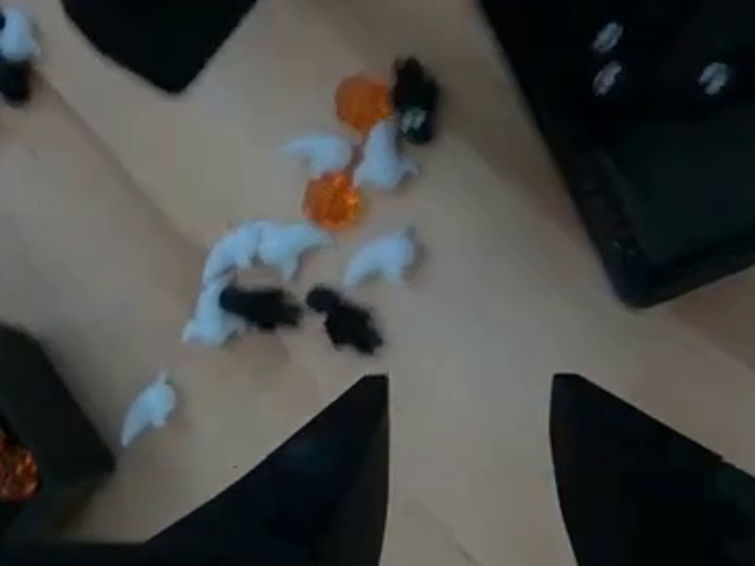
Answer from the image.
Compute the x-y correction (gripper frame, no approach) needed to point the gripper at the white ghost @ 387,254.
Aligning the claw with the white ghost @ 387,254 in the gripper's own frame takes 2cm to the left and 3cm down.
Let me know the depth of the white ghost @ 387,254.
The white ghost @ 387,254 sits about 27cm away.
